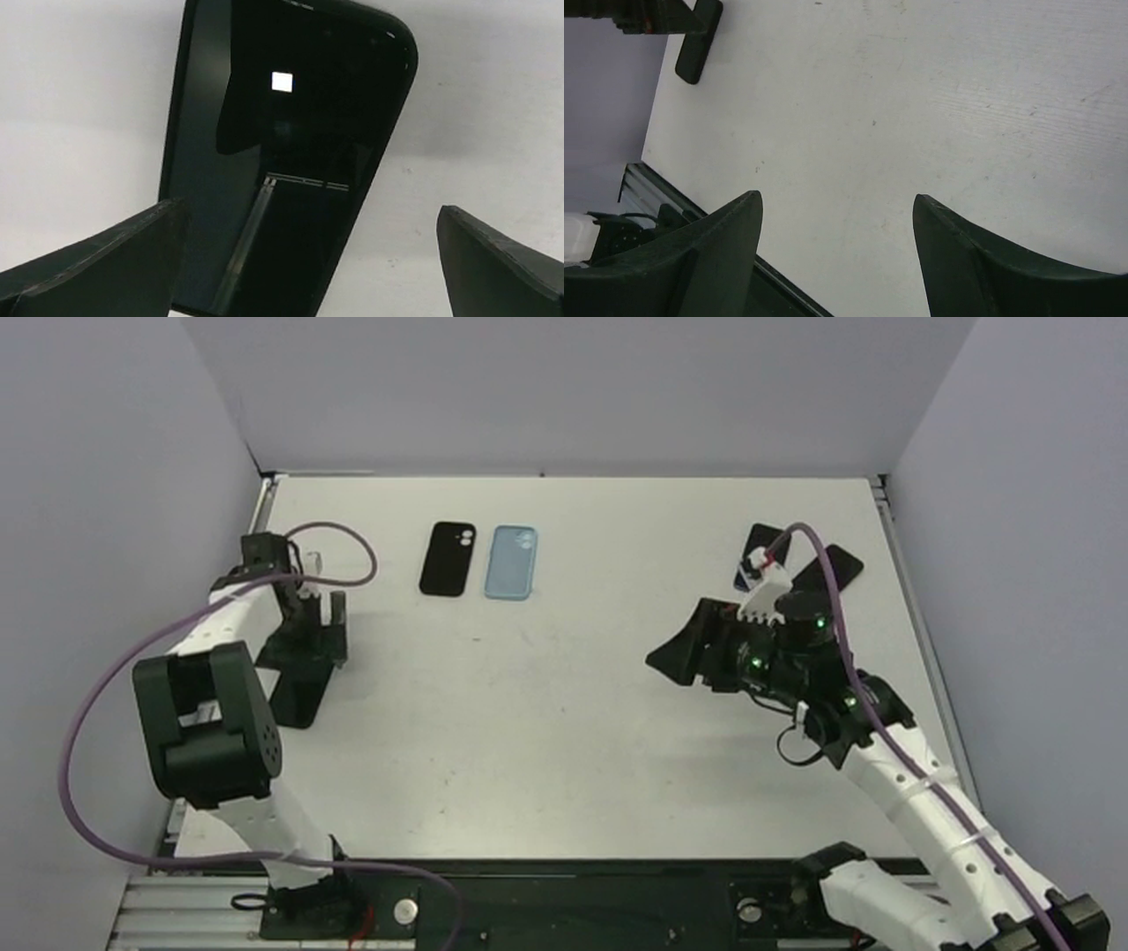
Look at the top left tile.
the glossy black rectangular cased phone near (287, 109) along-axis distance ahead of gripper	3.5 cm.
